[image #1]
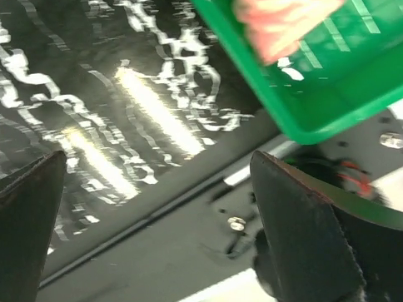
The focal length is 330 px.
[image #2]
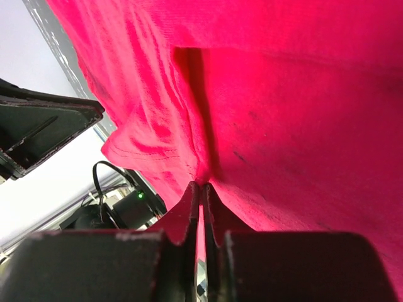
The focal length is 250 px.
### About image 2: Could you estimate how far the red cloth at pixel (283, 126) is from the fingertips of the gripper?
3.2 inches away.

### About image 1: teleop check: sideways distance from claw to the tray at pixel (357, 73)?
Estimate: 6.6 inches to the right.

